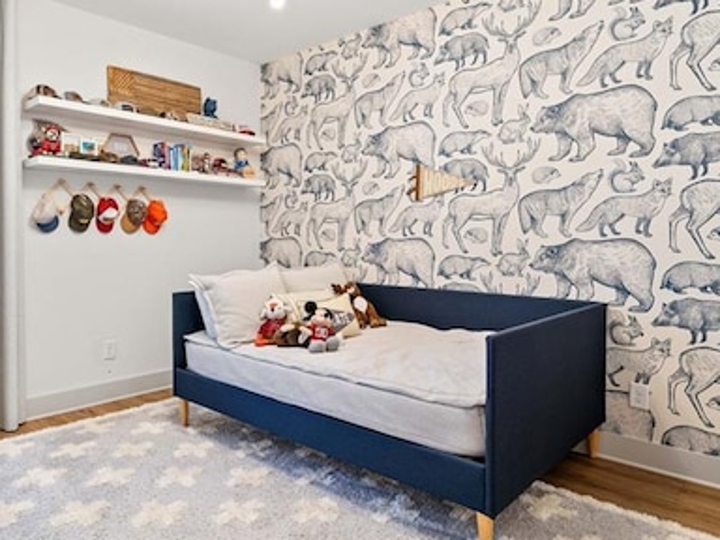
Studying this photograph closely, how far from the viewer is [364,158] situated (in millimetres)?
3627

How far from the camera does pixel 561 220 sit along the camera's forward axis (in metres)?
2.89

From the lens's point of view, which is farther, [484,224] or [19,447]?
[484,224]

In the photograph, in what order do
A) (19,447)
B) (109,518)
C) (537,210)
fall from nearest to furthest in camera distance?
1. (109,518)
2. (19,447)
3. (537,210)

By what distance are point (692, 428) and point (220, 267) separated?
2.92m

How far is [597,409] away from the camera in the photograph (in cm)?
268

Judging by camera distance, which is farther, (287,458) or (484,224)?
(484,224)

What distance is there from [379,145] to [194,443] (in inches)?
83.6

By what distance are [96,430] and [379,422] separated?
1592 millimetres

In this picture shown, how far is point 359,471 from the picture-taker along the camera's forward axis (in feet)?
8.14

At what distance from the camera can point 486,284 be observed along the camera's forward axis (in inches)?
124

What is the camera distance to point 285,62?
405 centimetres

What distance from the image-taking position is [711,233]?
8.38 ft

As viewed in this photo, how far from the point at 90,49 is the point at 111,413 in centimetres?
220

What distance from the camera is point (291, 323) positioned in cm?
272

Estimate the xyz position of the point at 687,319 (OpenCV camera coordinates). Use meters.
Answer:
(1.39, 0.21, 2.62)

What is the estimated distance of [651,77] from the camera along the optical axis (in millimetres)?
2657

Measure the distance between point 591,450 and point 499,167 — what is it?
4.86 feet

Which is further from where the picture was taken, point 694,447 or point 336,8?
point 336,8

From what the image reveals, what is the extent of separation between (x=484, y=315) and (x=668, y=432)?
3.08ft

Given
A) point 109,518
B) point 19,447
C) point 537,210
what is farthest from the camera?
point 537,210

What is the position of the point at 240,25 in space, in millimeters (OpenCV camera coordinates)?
(-773, -1566, 3379)

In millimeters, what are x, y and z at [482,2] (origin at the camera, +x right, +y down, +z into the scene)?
(646, -1466, 3099)
